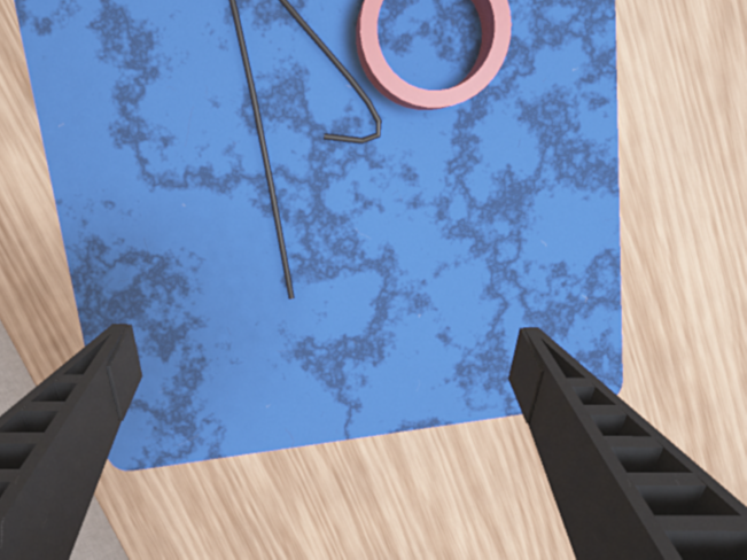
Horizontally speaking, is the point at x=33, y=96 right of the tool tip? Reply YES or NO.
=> NO
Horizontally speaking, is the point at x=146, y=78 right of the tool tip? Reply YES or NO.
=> NO
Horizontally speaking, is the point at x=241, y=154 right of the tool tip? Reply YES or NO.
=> NO
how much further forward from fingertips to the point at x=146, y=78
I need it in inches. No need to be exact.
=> 10
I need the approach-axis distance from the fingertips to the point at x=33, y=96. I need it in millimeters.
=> 246
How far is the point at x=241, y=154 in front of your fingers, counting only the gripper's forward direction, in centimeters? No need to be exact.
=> 24
